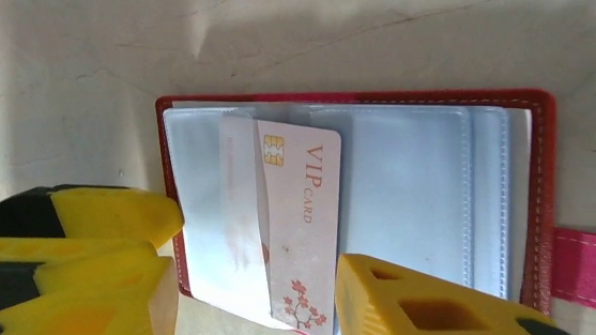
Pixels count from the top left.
The card near (300, 155), length end to end? Answer in metres.
0.084
Tell me how far into the scene the card near (300, 155) sits, measured from the camera. Answer in metres.
0.160
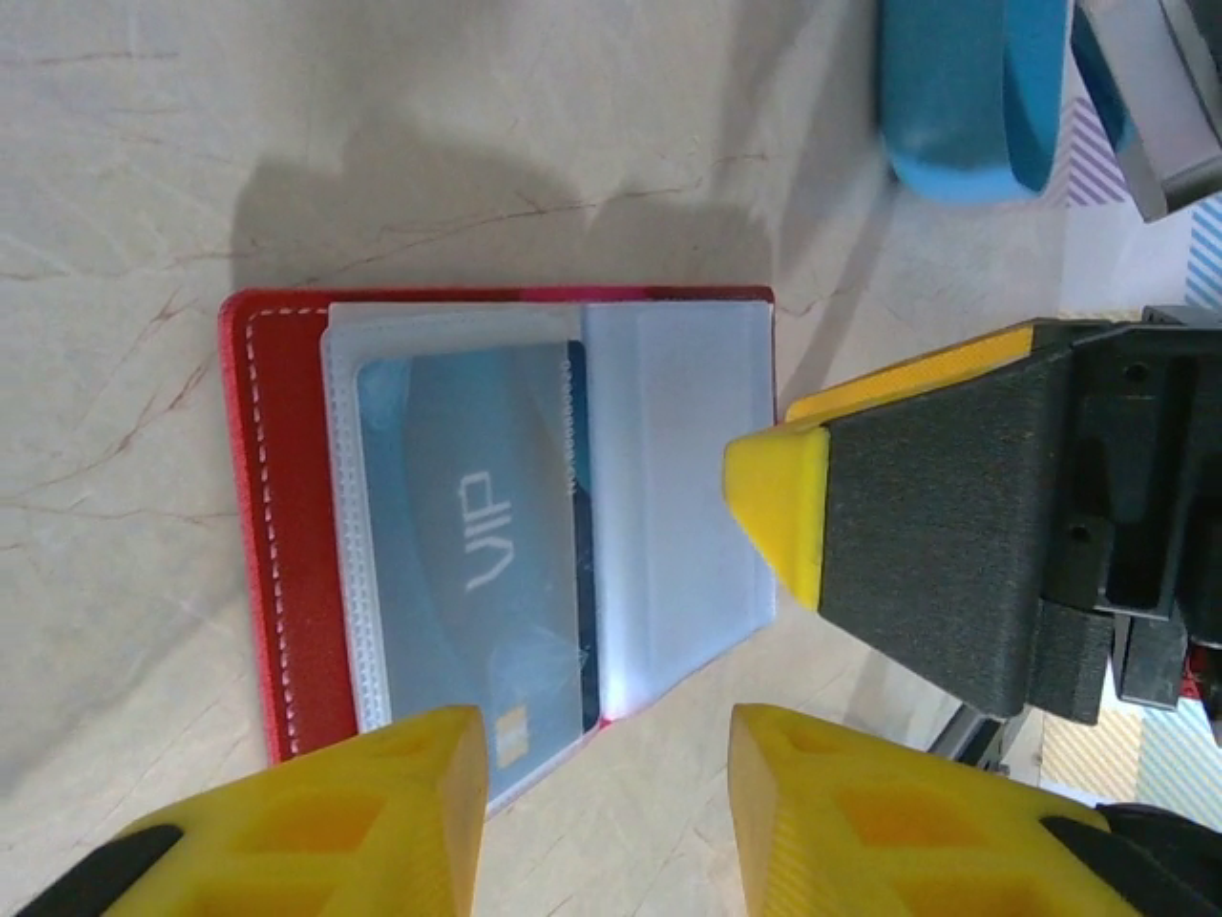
The blue VIP credit card near (472, 438), length end to end? Answer in metres.
0.085
Tell me how far into the scene the blue VIP credit card near (472, 438) sits, measured from the camera. Answer in metres.
0.133
